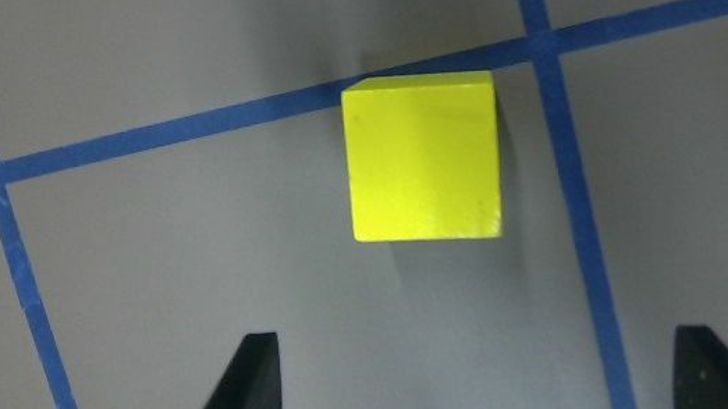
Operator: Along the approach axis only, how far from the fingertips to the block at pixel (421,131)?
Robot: Estimated 54 mm.
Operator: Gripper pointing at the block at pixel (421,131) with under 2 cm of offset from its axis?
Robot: no
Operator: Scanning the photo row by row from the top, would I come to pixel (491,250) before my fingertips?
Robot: Yes.
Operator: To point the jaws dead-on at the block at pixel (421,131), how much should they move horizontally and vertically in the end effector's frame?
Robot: The gripper should go 13 mm to the left and 46 mm up.
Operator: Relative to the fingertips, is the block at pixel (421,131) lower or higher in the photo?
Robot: In the photo, the block at pixel (421,131) appears higher than the fingertips.
